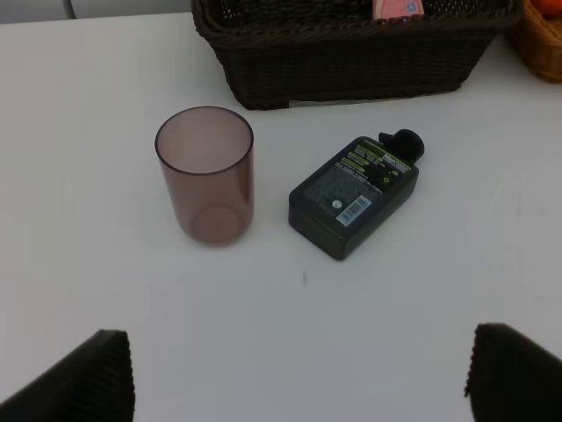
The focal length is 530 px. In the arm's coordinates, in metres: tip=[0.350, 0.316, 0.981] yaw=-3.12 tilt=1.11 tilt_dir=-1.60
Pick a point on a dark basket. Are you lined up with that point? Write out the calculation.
Dark basket: pixel (351, 62)
Going straight down, the gripper lands: below the picture
Error right in the picture ≈ 0.077 m
Error up in the picture ≈ 0.373 m
Picture right, in the arm's axes = (cos(yaw), sin(yaw)) = (cos(-3.12), sin(-3.12)) = (-1.000, -0.022)
Picture up, in the arm's axes = (-sin(yaw), cos(yaw)) = (0.022, -1.000)
Move = error right × picture right + error up × picture up = 0.077 × (-1.000, -0.022) + 0.373 × (0.022, -1.000) = (-0.069, -0.375) m
Goal = tip + move = (0.350, 0.316) + (-0.069, -0.375) = (0.281, -0.059) m
Length of the move = √((-0.069)² + (-0.375)²) = 0.381 m
Lined up (within 0.02 m)? 0.381 ≥ 0.02, so no
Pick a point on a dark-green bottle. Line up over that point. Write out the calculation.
Dark-green bottle: pixel (353, 195)
Going straight down, the gripper lands: below the picture
Error right in the picture ≈ 0.071 m
Error up in the picture ≈ 0.234 m
Picture right, in the arm's axes = (cos(yaw), sin(yaw)) = (cos(-3.12), sin(-3.12)) = (-1.000, -0.022)
Picture up, in the arm's axes = (-sin(yaw), cos(yaw)) = (0.022, -1.000)
Move = error right × picture right + error up × picture up = 0.071 × (-1.000, -0.022) + 0.234 × (0.022, -1.000) = (-0.066, -0.236) m
Goal = tip + move = (0.350, 0.316) + (-0.066, -0.236) = (0.284, 0.080) m
Length of the move = √((-0.066)² + (-0.236)²) = 0.245 m
Lined up before the move (within 0.02 m)? 0.245 ≥ 0.02, so no
